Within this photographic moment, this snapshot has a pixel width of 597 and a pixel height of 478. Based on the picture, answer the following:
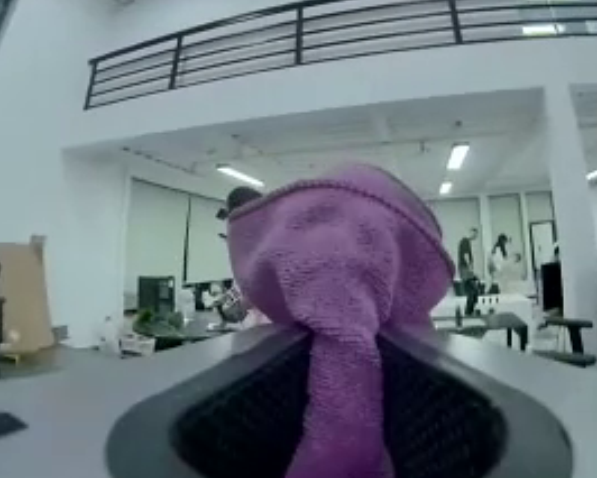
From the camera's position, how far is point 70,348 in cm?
383.2

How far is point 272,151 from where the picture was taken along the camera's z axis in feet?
15.043

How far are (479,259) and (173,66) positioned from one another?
5672 millimetres

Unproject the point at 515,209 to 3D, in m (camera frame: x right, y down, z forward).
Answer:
(3.810, -0.379, 5.279)

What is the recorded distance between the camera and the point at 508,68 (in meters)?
2.077

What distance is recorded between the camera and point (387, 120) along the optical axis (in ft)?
10.939

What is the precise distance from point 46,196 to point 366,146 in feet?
13.418

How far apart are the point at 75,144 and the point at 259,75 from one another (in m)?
2.715

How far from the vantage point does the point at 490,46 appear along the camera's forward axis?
2120 mm

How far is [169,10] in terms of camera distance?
3.604 m

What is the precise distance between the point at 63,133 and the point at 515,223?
707.0 centimetres

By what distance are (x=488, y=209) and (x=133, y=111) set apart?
5.724 m

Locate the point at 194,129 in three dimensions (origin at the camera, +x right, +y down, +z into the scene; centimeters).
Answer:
(-107.2, -106.7, 325.7)

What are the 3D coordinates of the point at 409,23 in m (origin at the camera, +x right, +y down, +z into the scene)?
(0.999, -1.959, 2.575)

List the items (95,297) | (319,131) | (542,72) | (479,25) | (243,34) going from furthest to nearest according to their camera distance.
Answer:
(95,297) > (319,131) > (243,34) > (479,25) > (542,72)

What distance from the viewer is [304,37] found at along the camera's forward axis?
293.7 cm

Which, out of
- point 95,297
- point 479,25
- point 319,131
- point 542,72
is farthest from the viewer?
point 95,297

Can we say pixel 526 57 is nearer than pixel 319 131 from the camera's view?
Yes

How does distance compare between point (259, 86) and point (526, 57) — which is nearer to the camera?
point (526, 57)

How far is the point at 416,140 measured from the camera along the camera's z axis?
3777mm

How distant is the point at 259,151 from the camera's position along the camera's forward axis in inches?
181.53

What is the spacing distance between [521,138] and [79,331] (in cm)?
628.0

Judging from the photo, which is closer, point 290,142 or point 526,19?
point 526,19
